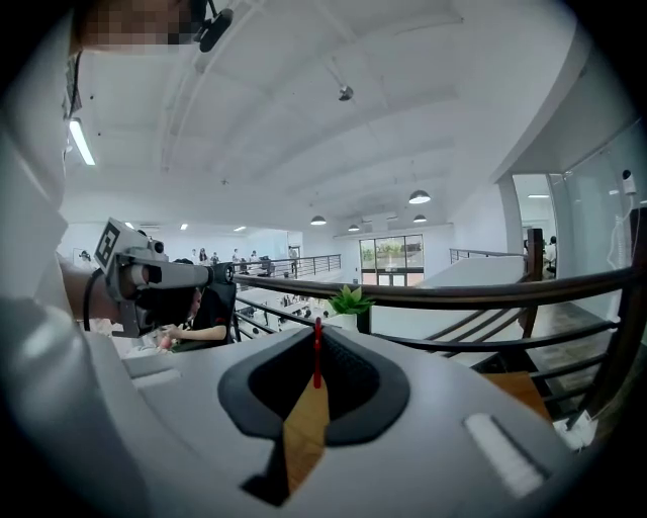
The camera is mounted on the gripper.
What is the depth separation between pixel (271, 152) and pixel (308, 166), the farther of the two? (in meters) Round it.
I'd say 0.9 m.

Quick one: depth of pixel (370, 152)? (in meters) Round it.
4.0 m or so.

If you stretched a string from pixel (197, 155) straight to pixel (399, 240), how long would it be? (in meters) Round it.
My estimate is 8.8 m.

